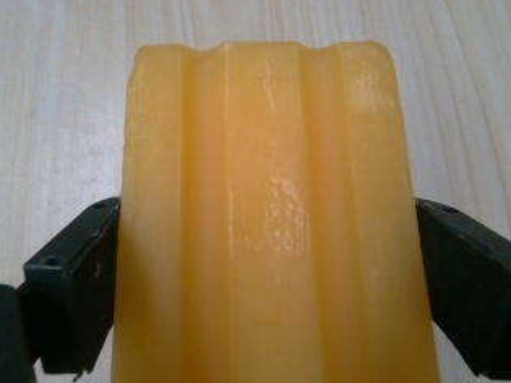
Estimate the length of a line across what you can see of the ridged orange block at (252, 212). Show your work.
True span: about 6.5 cm
Opposite edges: (122, 212), (414, 212)
Apparent span = 414 - 122 = 292 px
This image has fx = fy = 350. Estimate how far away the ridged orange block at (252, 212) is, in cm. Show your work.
Distance = focal length * true span / apparent span = 350 * 6.5 / 292 = 7.8 cm
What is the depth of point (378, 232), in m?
0.076
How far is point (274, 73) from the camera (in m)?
0.086
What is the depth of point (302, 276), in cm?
7.3
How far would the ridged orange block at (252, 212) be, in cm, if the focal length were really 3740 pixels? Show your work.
Distance = focal length * true span / apparent span = 3740 * 6.5 / 292 = 83.3 cm
